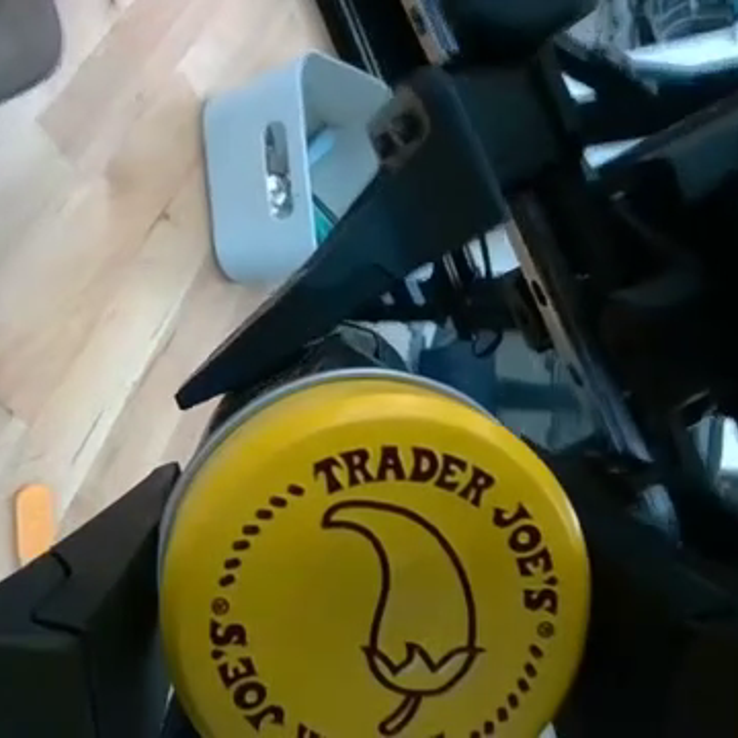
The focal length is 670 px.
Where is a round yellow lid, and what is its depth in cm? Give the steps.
Pixel: (378, 564)
Endpoints: (162, 555), (585, 555)
Span in pixels = 585 - 162 = 423 px
Physical span ≈ 4.6 cm
Depth = focal length · physical span / span in pixels = 670 · 4.6 / 423 = 7.3 cm
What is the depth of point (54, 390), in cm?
33.9
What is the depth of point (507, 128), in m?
0.121
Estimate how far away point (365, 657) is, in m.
0.072
